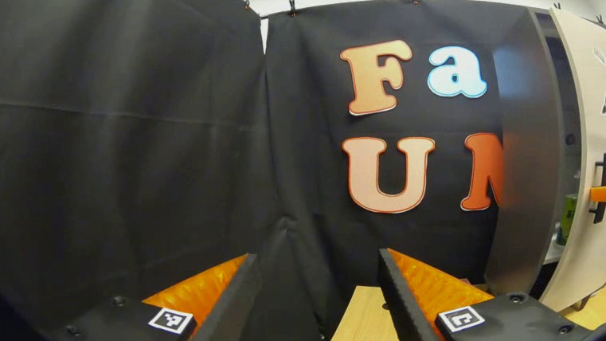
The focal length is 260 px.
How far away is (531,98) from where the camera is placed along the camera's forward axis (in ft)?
1.313

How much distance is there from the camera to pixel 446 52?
784 mm

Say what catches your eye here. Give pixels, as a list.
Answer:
- pale sticker-covered cabinet door [594, 113]
- green bottle [568, 218]

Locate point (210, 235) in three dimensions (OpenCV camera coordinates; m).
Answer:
(-0.263, 0.216, 0.676)

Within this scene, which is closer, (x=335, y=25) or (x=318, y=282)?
(x=335, y=25)

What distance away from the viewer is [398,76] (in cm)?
85.9

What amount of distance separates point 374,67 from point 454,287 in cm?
97.2

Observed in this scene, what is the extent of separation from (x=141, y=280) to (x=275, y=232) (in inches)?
24.11

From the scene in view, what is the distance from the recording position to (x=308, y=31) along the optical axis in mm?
967

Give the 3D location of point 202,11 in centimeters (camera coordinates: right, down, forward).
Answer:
(-32.6, -54.2, 59.9)

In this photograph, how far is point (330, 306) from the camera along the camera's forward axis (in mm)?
1147

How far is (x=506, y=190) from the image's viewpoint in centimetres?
60.1

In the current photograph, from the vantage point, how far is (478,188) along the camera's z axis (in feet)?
2.539

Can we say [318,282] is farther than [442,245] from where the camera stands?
Yes

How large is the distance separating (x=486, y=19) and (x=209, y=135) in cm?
123.2

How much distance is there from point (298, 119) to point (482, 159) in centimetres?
74.4

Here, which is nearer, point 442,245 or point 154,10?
point 154,10

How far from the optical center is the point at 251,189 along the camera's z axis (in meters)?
0.891
